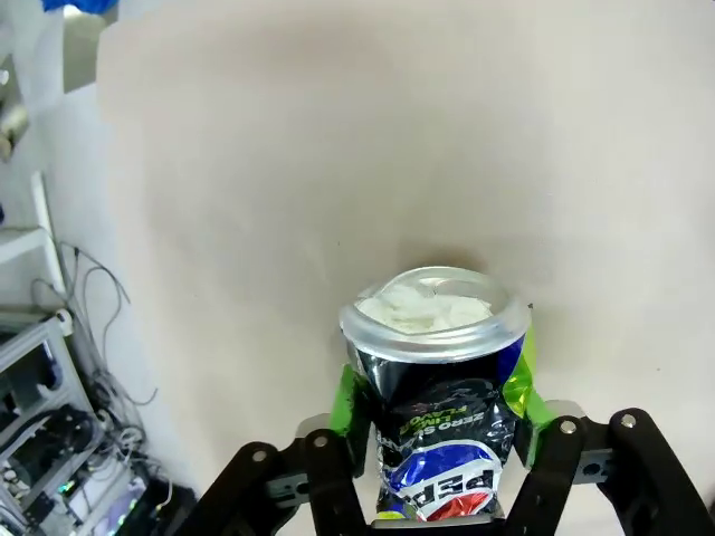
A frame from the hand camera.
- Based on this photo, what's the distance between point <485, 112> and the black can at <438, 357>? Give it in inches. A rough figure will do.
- 3 inches
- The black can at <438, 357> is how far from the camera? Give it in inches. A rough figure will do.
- 4 inches
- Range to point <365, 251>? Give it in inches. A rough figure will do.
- 6 inches
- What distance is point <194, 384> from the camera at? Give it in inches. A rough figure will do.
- 7 inches
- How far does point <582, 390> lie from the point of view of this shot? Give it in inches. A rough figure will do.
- 6 inches
